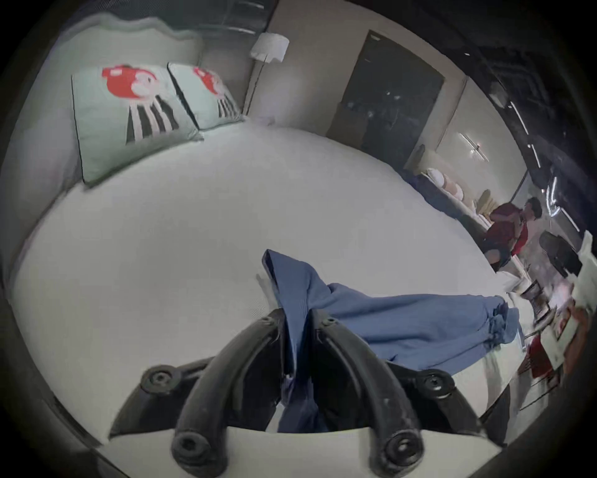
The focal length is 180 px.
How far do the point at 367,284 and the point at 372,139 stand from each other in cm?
291.6

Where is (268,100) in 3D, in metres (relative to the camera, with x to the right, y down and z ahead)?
(-0.429, -1.969, 1.973)

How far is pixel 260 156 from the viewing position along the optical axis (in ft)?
1.553

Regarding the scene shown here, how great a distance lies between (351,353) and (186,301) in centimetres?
16.0

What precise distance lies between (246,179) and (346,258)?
0.257 meters

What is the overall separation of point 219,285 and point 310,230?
164 mm

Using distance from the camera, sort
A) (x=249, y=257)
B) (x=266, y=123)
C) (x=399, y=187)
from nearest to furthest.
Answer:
(x=249, y=257), (x=399, y=187), (x=266, y=123)

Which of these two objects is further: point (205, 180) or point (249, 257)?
point (205, 180)

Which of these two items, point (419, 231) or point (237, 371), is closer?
point (237, 371)

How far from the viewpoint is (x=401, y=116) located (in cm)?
202.7

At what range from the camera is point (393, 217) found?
427 millimetres

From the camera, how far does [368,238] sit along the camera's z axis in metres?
0.317

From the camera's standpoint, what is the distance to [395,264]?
11.14 inches

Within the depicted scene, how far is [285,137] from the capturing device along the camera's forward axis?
74.7 cm

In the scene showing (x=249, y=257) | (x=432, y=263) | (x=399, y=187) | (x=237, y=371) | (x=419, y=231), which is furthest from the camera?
(x=399, y=187)

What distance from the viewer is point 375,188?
1.807 ft

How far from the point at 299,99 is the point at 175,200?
259.3 cm

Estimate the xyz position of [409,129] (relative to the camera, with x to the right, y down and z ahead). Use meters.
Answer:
(1.795, -1.784, 2.153)

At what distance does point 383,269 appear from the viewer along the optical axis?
0.265 m

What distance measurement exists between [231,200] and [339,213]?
0.685 feet

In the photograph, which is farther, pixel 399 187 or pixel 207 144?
pixel 399 187

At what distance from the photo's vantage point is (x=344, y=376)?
2.19 inches

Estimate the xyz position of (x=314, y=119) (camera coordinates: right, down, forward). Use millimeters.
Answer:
(226, -1748, 2183)
